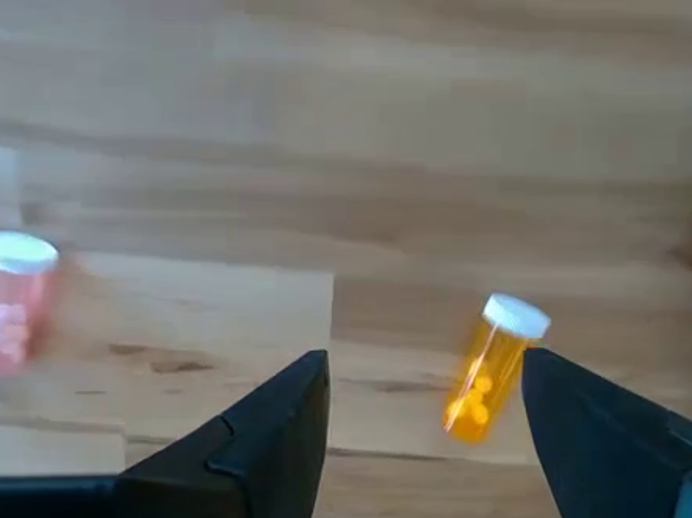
If a line-scan sensor read this frame column by column starting from the left edge, which would it capture first, the orange bottle seen at (493, 368) or the red-pink bottle seen at (5, 305)? Answer: the red-pink bottle
A vertical partition drawn in the image halfway between the red-pink bottle seen at (5, 305) and the orange bottle seen at (493, 368) splits the picture in two. Which part holds the red-pink bottle seen at (5, 305): left or right? Answer: left
